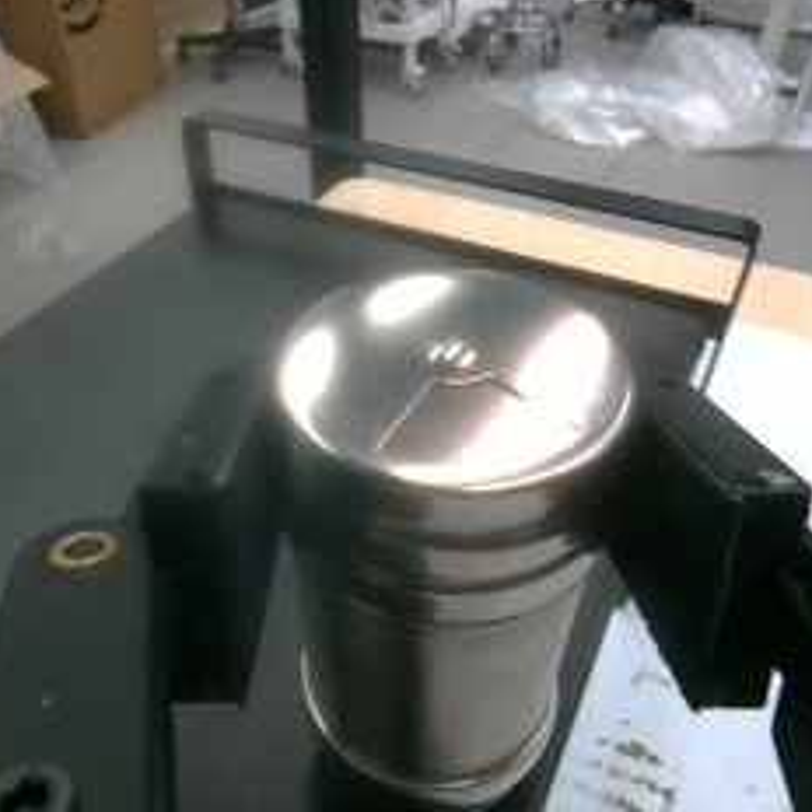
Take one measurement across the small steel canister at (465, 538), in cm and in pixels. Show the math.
Physical size: about 3.0 cm
Edge pixels: (296, 497), (584, 568)
Size in the image = sqrt((584 - 296)^2 + (568 - 497)^2) = 297 px
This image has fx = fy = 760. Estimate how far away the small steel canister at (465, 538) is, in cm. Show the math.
Depth = focal length * physical size / size in the image = 760 * 3.0 / 297 = 7.7 cm
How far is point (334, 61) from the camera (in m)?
1.25
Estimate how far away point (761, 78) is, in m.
2.19
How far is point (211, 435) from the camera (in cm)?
7.7
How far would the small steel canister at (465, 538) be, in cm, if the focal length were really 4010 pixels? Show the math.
Depth = focal length * physical size / size in the image = 4010 * 3.0 / 297 = 40.5 cm
